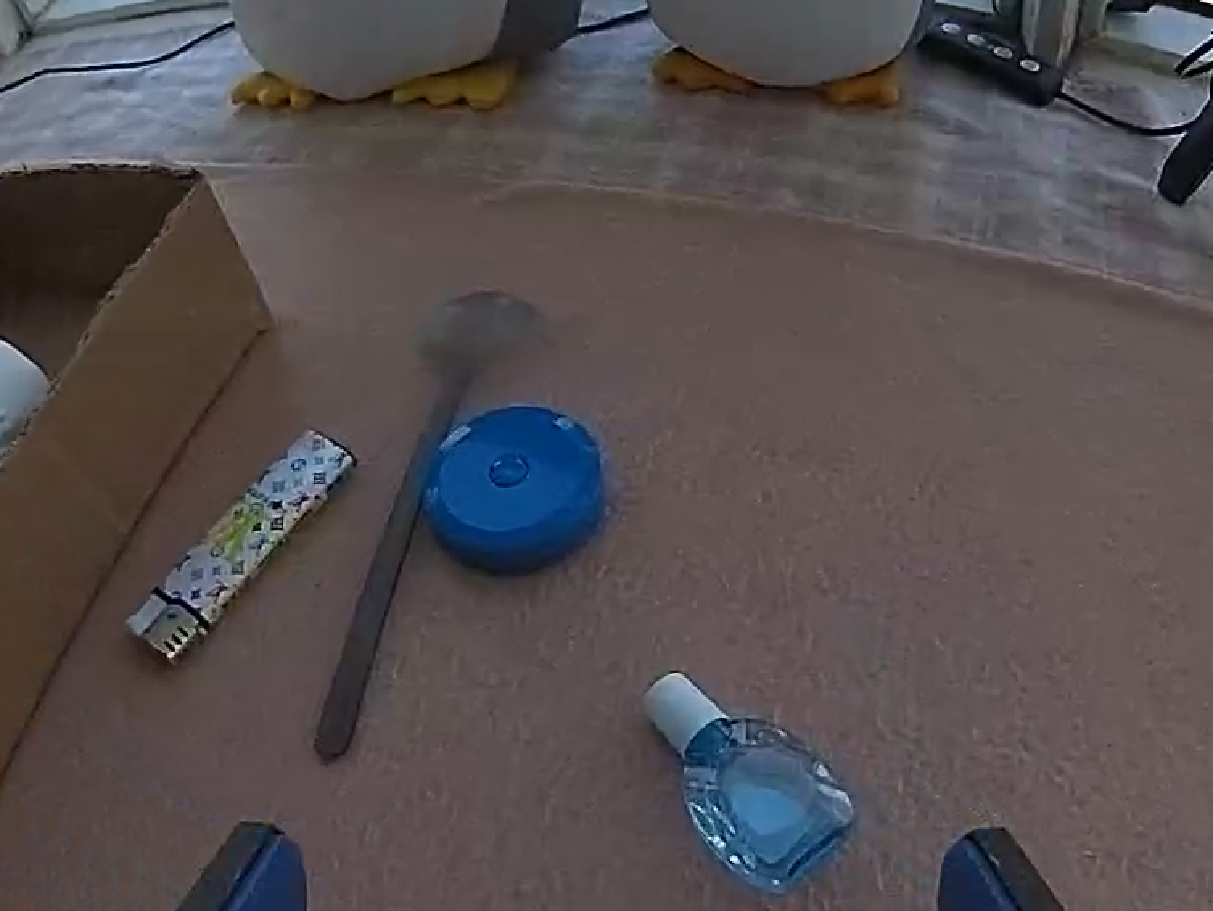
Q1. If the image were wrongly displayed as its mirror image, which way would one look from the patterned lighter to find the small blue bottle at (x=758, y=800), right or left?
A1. left

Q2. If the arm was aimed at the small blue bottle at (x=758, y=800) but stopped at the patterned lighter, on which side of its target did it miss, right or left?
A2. left

